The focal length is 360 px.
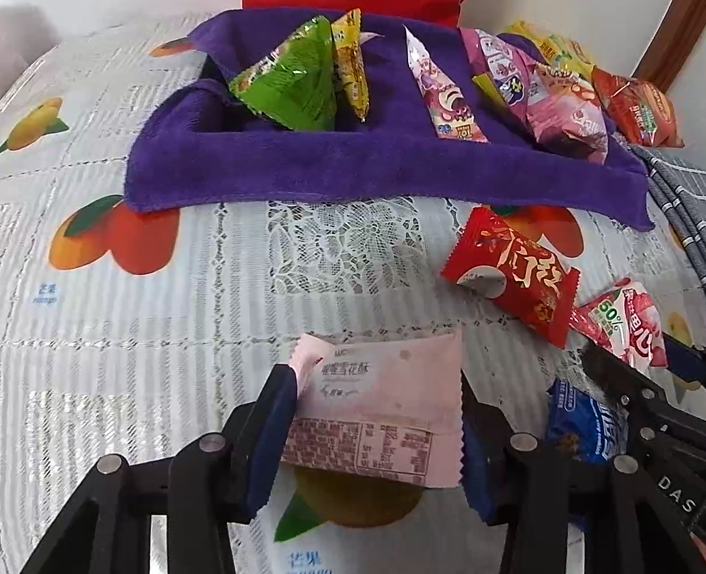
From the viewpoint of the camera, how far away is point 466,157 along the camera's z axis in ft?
0.58

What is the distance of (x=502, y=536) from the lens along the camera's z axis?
0.376 ft

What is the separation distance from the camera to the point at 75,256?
5.78 inches

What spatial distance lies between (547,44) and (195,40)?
0.39 m

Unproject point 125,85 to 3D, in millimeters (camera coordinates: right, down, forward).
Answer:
(-192, -166, 222)

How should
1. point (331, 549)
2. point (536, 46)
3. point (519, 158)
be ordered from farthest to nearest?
point (536, 46)
point (519, 158)
point (331, 549)

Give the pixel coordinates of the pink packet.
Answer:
[379, 406]

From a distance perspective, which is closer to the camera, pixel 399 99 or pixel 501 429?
pixel 501 429

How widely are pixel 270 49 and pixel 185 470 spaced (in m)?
0.31

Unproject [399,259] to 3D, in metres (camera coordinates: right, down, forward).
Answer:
(0.023, -0.013, 0.176)

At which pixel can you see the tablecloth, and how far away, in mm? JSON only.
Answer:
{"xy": [138, 344], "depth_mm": 134}

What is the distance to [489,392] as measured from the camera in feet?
0.49

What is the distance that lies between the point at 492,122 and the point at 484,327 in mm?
182

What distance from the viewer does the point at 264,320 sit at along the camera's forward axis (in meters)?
0.15

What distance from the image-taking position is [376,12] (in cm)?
27.9

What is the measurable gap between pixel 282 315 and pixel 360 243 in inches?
2.08

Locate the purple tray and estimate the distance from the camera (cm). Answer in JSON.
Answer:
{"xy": [373, 168], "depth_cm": 17.2}

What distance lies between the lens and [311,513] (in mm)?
113

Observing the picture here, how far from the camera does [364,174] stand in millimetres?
173
